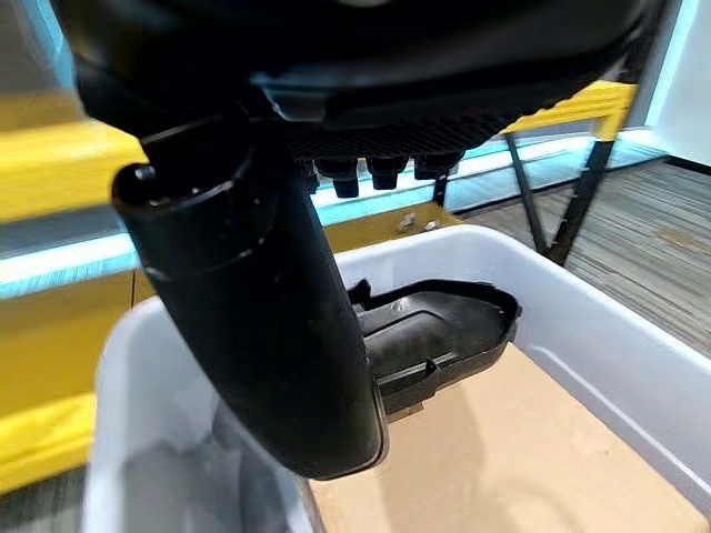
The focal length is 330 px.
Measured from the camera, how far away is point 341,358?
7.8cm

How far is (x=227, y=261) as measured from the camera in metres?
0.06

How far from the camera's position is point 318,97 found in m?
0.05

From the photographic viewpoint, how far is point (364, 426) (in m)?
0.09

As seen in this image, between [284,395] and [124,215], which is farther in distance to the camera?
[284,395]

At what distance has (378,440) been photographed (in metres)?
0.10

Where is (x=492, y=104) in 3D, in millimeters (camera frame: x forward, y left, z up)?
(54, -22, 28)

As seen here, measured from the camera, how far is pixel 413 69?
0.159 feet

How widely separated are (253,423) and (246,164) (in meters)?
0.06

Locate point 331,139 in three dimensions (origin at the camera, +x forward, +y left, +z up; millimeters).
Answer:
(65, 5, 26)

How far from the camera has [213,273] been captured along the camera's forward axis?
5.8 centimetres

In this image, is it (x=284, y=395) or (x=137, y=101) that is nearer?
(x=137, y=101)

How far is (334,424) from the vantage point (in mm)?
85

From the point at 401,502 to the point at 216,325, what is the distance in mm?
269

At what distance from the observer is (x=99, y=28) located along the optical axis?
0.136ft

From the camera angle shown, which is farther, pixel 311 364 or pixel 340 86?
pixel 311 364

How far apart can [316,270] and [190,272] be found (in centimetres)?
2.3

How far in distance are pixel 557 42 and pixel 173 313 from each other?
7.6 cm

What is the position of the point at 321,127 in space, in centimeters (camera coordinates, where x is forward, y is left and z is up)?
(6.0, 0.6, 2.7)

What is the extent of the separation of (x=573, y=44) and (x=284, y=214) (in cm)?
5.0

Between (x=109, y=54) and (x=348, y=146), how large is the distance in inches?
1.55
